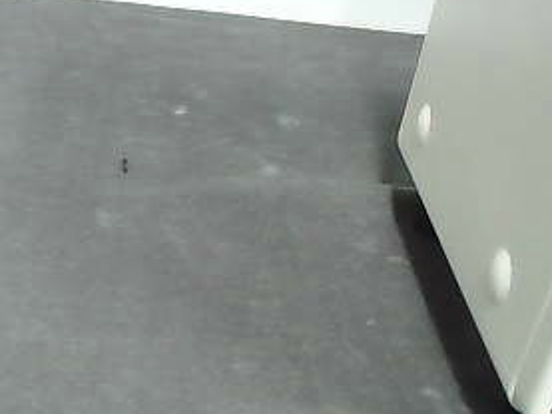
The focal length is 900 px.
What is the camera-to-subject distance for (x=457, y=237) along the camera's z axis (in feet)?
1.19

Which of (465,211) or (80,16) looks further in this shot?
(80,16)

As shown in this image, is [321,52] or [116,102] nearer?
[116,102]

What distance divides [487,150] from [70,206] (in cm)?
18.9

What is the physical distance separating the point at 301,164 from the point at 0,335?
22.0 cm

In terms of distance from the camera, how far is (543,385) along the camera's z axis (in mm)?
282

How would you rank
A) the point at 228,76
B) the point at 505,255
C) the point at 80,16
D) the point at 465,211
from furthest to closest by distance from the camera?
the point at 80,16, the point at 228,76, the point at 465,211, the point at 505,255

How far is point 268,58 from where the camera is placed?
64.1 cm

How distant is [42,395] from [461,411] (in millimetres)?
150

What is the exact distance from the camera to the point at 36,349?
1.057ft

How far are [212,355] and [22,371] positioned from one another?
0.07m

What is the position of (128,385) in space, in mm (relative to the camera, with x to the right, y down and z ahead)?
(-52, 63, 314)

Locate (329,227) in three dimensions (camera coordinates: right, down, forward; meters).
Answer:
(0.026, 0.010, 0.439)

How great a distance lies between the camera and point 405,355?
0.36 meters

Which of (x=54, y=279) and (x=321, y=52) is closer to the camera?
(x=54, y=279)

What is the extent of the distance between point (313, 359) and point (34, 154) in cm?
19.9

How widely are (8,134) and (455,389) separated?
0.27 m

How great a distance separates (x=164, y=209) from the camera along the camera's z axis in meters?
0.43

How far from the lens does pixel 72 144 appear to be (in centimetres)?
47.5

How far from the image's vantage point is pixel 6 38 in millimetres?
602

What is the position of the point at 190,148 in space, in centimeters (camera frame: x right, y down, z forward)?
(-4.7, -3.2, 49.6)

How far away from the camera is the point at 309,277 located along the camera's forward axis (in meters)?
0.40

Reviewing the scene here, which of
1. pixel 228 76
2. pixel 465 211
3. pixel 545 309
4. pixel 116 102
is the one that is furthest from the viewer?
pixel 228 76
